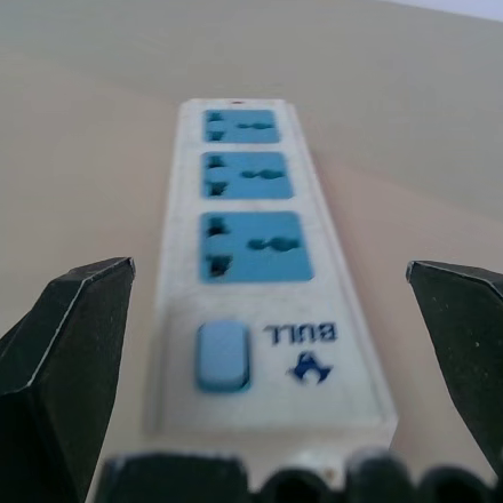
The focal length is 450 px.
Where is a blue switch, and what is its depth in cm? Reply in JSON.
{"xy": [223, 340], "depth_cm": 11.5}
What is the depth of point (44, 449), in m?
0.062
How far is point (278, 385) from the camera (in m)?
0.108
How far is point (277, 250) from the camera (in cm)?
15.4
